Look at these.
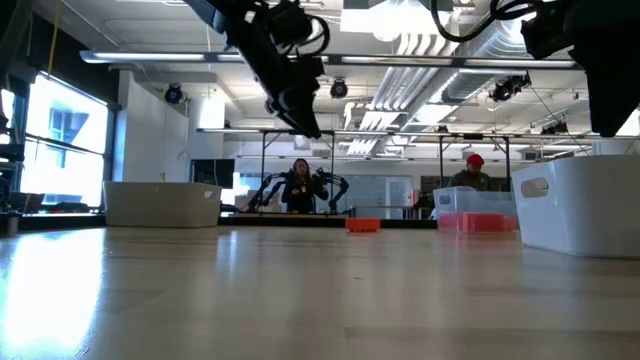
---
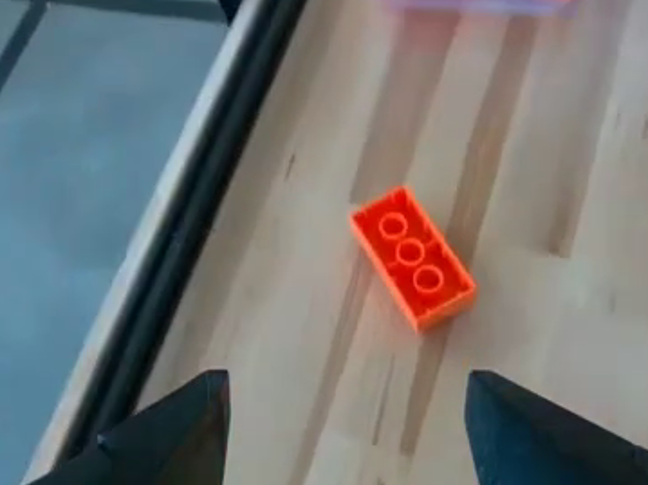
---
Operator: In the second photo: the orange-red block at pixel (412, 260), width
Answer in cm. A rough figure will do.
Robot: about 4 cm
